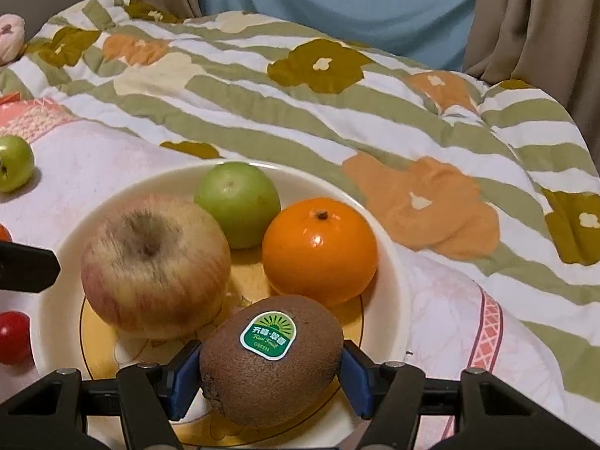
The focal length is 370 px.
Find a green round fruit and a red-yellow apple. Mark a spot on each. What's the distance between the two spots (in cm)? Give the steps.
Green round fruit: at (238, 202), depth ≈ 20.7 cm
Red-yellow apple: at (156, 264), depth ≈ 15.3 cm
Offset across the image ≈ 4.6 cm
Depth offset = 20.7 - 15.3 = 5.4 cm
Distance = √(offset across the image² + depth offset²) = √(4.6² + 5.4²) = 7.1 cm
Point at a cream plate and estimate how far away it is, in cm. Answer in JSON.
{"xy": [392, 294], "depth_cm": 18.7}
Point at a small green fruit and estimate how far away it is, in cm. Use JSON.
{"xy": [12, 160], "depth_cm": 26.4}
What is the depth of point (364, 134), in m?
0.66
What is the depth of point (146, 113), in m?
0.77
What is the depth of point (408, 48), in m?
1.16
